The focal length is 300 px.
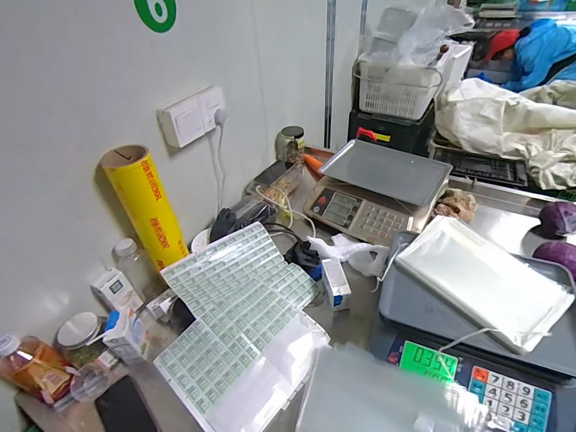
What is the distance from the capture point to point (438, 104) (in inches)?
67.06

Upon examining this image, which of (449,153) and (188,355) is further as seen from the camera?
(449,153)

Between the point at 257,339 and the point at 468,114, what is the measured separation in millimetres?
1433

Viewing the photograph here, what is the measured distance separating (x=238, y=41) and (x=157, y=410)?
86.8 cm

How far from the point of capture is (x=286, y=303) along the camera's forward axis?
67.4 cm

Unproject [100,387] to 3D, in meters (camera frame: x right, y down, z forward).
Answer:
(-0.375, 0.342, 0.601)

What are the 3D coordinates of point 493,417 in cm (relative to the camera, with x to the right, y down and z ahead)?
(33.7, 33.1, 49.4)

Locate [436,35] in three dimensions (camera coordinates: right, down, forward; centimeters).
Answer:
(71.3, -86.8, 144.7)

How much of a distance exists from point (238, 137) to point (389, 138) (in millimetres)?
1107

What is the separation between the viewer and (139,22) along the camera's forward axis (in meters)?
0.54

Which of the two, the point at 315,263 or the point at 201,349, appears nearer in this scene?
the point at 201,349

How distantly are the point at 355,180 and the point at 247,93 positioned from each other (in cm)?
42.3

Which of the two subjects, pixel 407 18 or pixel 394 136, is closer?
pixel 407 18

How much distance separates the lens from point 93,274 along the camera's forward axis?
645mm

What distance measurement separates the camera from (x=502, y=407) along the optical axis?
0.49 metres

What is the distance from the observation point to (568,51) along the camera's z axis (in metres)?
2.03

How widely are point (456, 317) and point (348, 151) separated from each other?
61.0cm

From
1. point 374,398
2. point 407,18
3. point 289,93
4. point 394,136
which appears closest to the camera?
point 374,398

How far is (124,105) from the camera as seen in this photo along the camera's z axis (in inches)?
23.17

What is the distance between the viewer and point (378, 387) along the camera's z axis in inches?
21.35

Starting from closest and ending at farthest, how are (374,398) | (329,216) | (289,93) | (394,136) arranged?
(374,398) < (329,216) < (289,93) < (394,136)

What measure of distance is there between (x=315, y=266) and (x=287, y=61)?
72.4cm

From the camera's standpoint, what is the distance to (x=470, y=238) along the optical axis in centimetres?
64.8
